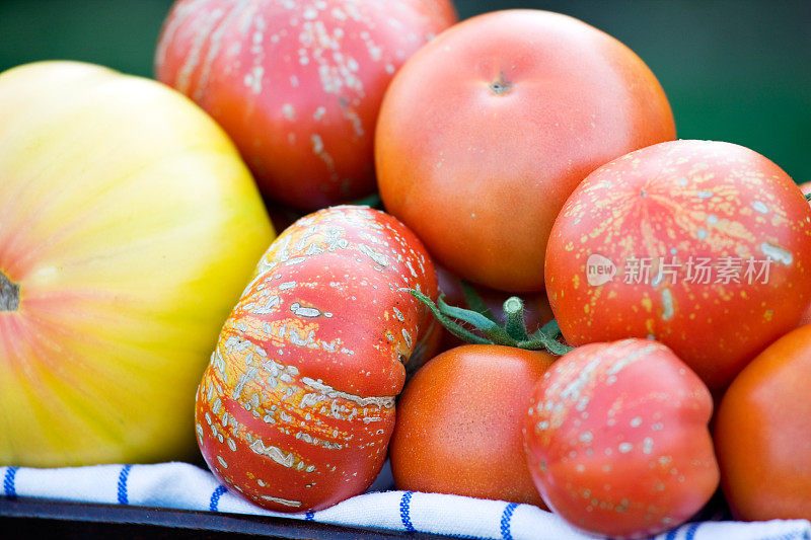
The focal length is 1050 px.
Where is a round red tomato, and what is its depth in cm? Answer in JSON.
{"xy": [509, 136], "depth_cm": 27.8}
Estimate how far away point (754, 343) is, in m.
0.23
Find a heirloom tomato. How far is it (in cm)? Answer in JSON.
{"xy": [317, 362], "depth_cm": 24.8}
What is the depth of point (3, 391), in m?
0.28
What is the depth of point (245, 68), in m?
0.33
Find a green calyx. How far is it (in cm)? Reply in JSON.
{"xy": [492, 325], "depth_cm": 27.3}
